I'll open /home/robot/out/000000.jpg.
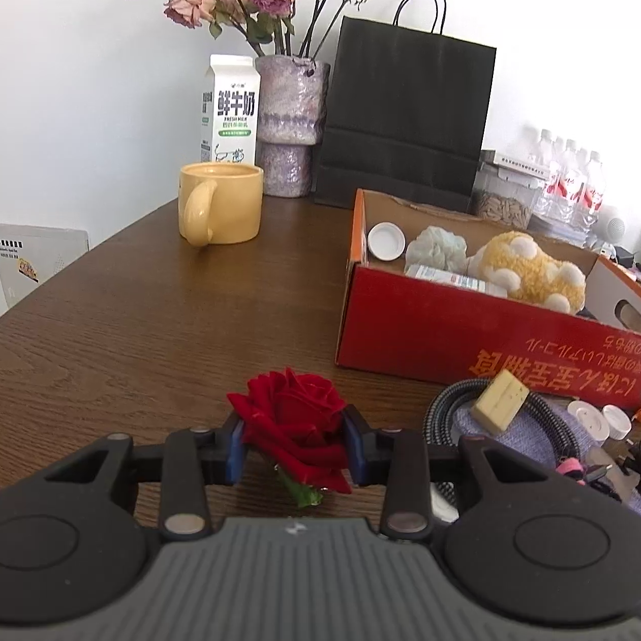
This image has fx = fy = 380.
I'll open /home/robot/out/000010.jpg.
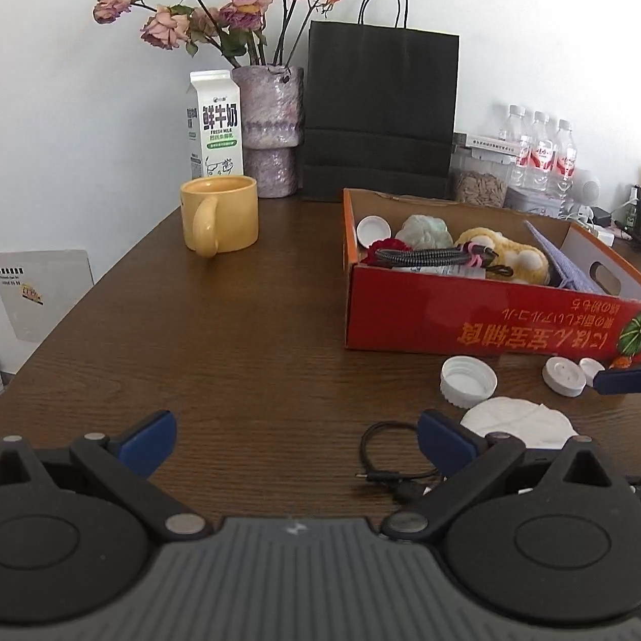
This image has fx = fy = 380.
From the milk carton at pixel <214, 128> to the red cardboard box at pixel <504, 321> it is 499 mm.
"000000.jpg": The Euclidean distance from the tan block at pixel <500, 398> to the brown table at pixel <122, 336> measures 240 mm.
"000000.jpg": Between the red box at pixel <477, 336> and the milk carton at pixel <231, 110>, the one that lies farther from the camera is the milk carton.
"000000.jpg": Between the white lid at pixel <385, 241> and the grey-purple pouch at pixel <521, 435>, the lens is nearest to the grey-purple pouch.
